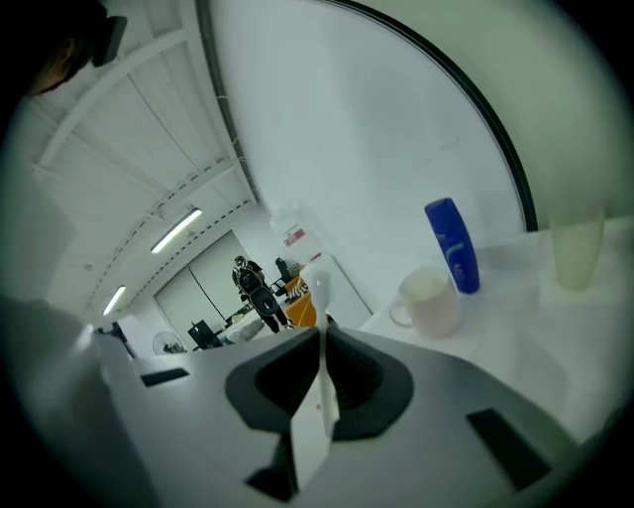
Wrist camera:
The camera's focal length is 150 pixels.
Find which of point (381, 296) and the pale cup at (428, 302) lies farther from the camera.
Farther: point (381, 296)
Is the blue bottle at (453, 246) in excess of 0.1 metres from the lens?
yes
